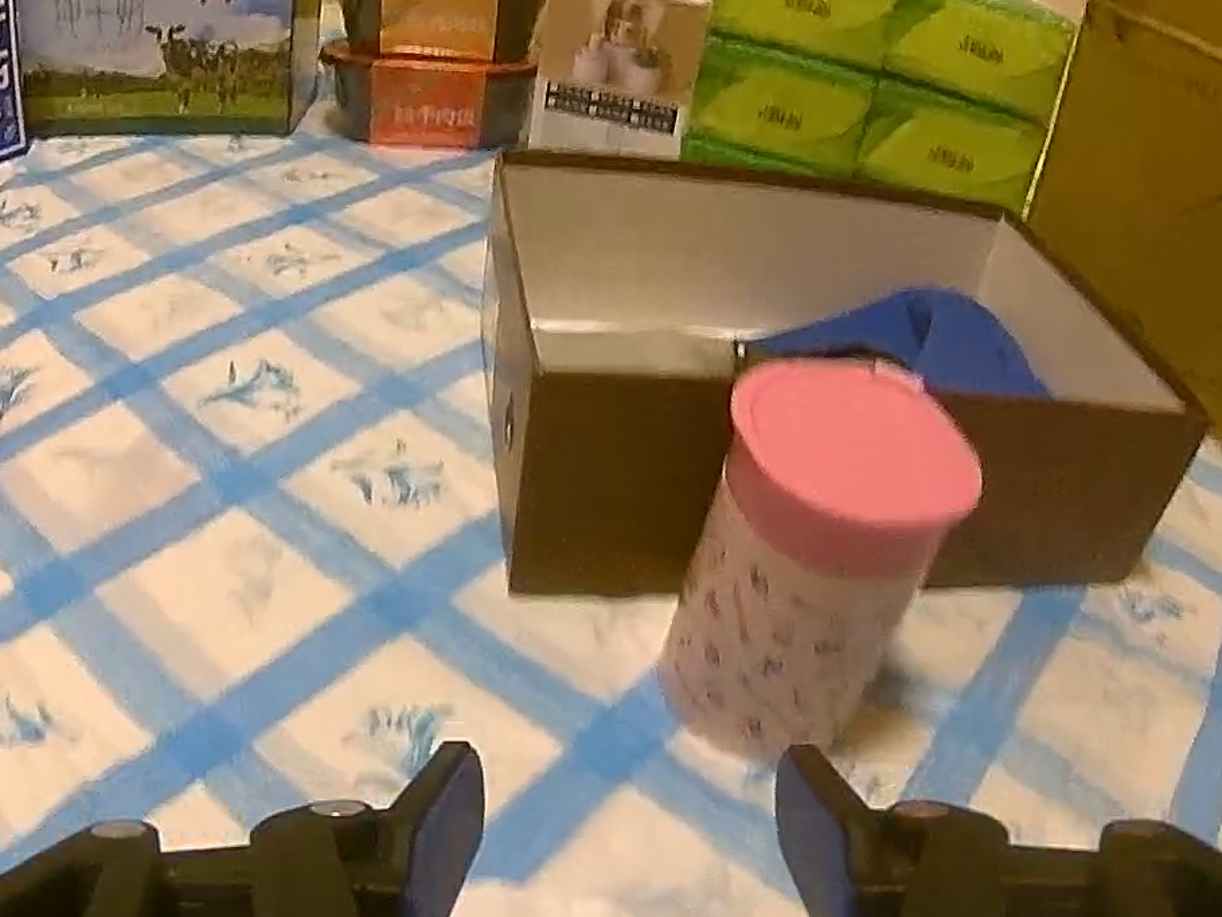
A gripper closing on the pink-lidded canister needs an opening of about seventy-eight millimetres.
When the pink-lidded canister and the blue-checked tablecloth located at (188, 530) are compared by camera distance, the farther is the blue-checked tablecloth.
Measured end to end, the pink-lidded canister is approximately one hundred fifty-seven millimetres.
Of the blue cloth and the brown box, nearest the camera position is the brown box.
